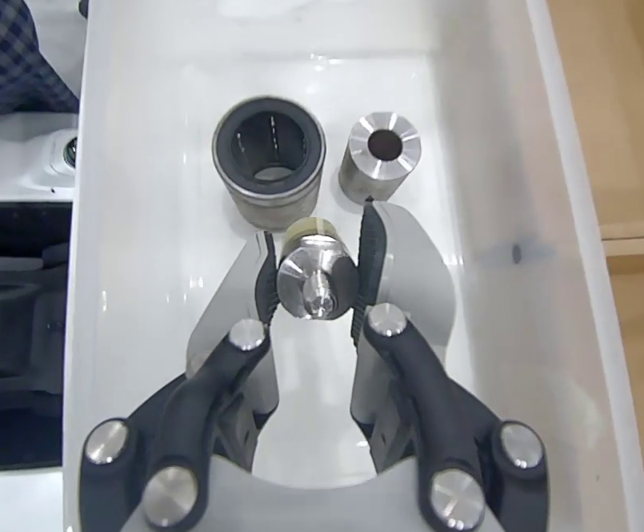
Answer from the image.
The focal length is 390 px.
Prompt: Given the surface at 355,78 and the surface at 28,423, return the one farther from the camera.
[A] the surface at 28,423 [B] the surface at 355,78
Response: A

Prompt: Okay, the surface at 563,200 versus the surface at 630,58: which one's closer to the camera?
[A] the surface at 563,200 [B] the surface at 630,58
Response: A

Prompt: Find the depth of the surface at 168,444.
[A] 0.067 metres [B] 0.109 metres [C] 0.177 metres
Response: A

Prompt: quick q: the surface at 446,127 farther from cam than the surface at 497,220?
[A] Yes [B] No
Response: A

